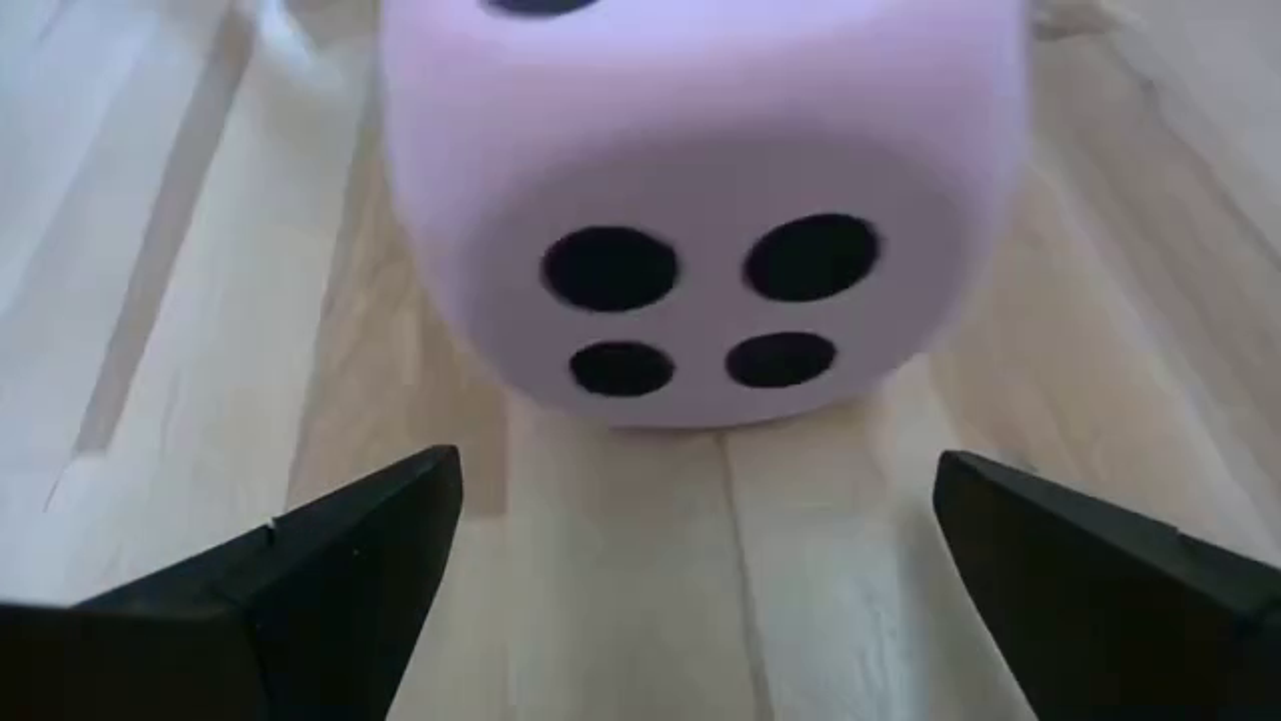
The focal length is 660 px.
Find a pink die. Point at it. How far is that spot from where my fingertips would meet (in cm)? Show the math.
Where the fingertips would meet: at (704, 473), depth ~ 10.9 cm
Pink die: at (705, 173), depth ~ 7.6 cm
Forward = object depth - fingertip depth = 7.6 - 10.9 = -3.3 cm
Right of the fingertips ~ -0.3 cm
Down from the fingertips ~ -4.0 cm
Straight-line distance = sqrt(forward**2 + right**2 + down**2) = sqrt((-3.3)**2 + (-0.3)**2 + (-4.0)**2) = 5.2 cm
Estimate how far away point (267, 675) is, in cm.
6.1
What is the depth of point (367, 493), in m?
0.085
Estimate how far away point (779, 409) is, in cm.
12.2
